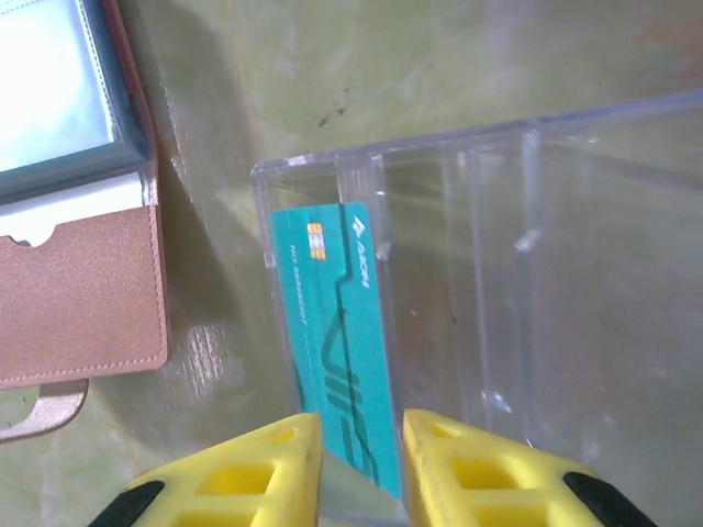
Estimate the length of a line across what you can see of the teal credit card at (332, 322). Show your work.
Real span ≈ 8.4 cm
Edge pixels: (319, 206), (350, 466)
Span in the image = √((350 - 319)² + (466 - 206)²) = 262 px
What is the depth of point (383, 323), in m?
0.111
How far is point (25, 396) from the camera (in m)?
0.194
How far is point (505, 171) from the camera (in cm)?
14.3
